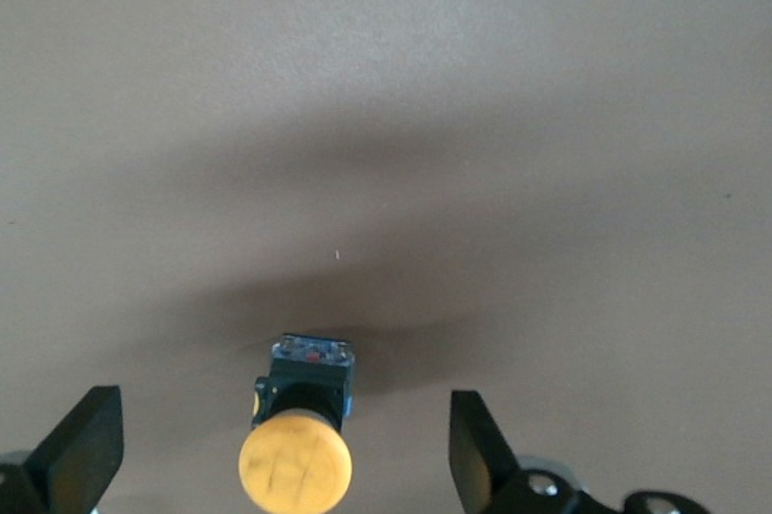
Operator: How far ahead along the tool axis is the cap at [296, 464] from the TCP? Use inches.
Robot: 0.8
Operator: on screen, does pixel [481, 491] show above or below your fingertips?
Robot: Below.
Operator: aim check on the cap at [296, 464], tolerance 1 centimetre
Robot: No.
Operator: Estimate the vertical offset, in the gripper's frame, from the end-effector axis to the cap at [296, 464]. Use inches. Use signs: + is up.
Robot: -1.2
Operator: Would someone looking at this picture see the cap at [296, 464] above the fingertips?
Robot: No.
